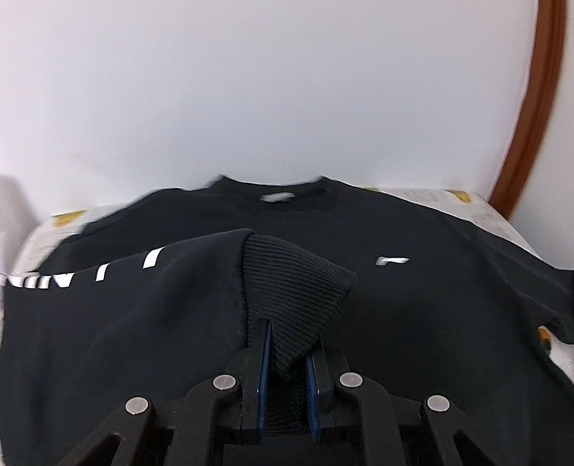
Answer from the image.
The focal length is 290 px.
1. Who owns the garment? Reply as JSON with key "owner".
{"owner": "can't tell from the photo"}
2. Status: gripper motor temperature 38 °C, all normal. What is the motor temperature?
38 °C
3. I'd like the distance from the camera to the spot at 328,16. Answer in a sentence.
The spot at 328,16 appears at a camera distance of 32.7cm.
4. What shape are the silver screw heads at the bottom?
Round
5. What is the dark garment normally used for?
It is worn on the body as clothing.
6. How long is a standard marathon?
About 42.2 km
